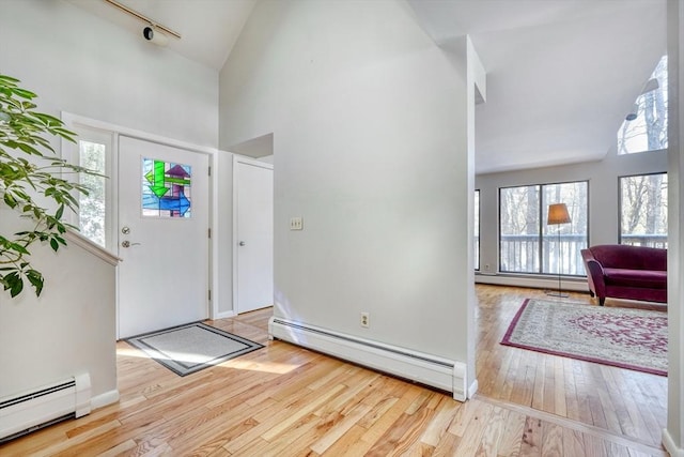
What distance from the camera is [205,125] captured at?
11.4ft

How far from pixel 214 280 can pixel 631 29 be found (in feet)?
13.2

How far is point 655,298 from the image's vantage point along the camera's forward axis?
3.83 m

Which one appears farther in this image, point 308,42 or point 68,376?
point 308,42

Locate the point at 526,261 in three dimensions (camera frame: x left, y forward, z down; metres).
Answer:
(-3.41, 5.62, 0.61)

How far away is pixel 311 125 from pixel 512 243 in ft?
15.8

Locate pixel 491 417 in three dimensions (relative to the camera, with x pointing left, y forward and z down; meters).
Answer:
(-0.81, 1.65, 1.03)

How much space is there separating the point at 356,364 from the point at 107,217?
2.54 meters

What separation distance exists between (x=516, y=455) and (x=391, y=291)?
42.4 inches

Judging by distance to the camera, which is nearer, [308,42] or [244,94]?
[308,42]

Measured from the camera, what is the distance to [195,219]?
11.0 feet

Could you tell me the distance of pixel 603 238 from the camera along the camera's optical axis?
4.88 meters

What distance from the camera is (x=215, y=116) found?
140 inches

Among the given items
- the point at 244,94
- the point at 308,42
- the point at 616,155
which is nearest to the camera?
the point at 308,42

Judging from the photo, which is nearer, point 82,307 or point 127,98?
point 82,307

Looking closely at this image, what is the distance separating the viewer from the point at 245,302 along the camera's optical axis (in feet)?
12.2

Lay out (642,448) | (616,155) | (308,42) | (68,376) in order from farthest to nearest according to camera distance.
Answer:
(616,155) → (308,42) → (68,376) → (642,448)

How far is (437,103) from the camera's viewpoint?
1951 mm

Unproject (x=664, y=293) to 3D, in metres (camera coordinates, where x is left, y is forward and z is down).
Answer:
(-4.06, 3.82, 0.82)

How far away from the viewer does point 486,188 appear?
19.4 ft

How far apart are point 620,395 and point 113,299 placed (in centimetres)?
315

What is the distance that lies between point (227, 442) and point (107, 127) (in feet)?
9.12

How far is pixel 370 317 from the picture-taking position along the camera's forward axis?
2277 millimetres
